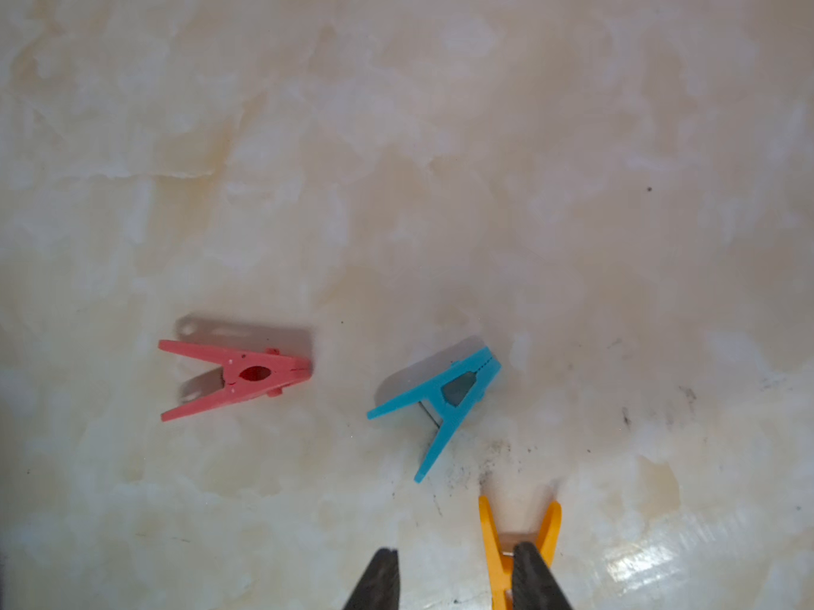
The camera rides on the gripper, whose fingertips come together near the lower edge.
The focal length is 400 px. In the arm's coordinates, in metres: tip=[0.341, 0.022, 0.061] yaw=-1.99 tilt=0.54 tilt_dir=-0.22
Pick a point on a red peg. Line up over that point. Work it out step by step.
Red peg: pixel (282, 372)
Where the gripper would land: (476, 504)
Error right in the image ≈ -0.070 m
Error up in the image ≈ 0.044 m
Image right, in the arm's axes = (cos(yaw), sin(yaw)) = (cos(-1.99), sin(-1.99)) = (-0.407, -0.913)
Image up, in the arm's axes = (-sin(yaw), cos(yaw)) = (0.913, -0.407)
Move = error right · image right + error up · image up = -0.070 · (-0.407, -0.913) + 0.044 · (0.913, -0.407) = (0.069, 0.046) m
New position = tip + move = (0.341, 0.022) + (0.069, 0.046) = (0.410, 0.068) m
Distance to move = √(0.069² + 0.046²) = 0.083 m
Lined up to begin with (within 0.02 m)? 0.083 ≥ 0.02, so no
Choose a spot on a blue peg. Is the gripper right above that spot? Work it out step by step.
Blue peg: pixel (478, 370)
Where the gripper would land: (476, 504)
Error right in the image ≈ 0.000 m
Error up in the image ≈ 0.046 m
Image right, in the arm's axes = (cos(yaw), sin(yaw)) = (cos(-1.99), sin(-1.99)) = (-0.407, -0.913)
Image up, in the arm's axes = (-sin(yaw), cos(yaw)) = (0.913, -0.407)
Move = error right · image right + error up · image up = 0.000 · (-0.407, -0.913) + 0.046 · (0.913, -0.407) = (0.042, -0.019) m
New position = tip + move = (0.341, 0.022) + (0.042, -0.019) = (0.383, 0.003) m
Distance to move = √(0.042² + (-0.019)²) = 0.046 m
Lined up (within 0.02 m)? 0.046 ≥ 0.02, so no
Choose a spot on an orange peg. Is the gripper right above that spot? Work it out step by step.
Orange peg: pixel (493, 555)
Where the gripper would land: (476, 504)
Error right in the image ≈ 0.006 m
Error up in the image ≈ -0.016 m
Image right, in the arm's axes = (cos(yaw), sin(yaw)) = (cos(-1.99), sin(-1.99)) = (-0.407, -0.913)
Image up, in the arm's axes = (-sin(yaw), cos(yaw)) = (0.913, -0.407)
Move = error right · image right + error up · image up = 0.006 · (-0.407, -0.913) + (-0.016) · (0.913, -0.407) = (-0.017, 0.001) m
New position = tip + move = (0.341, 0.022) + (-0.017, 0.001) = (0.324, 0.023) m
Distance to move = √((-0.017)² + 0.001²) = 0.017 m
Lined up (within 0.02 m)? 0.017 < 0.02, so yes
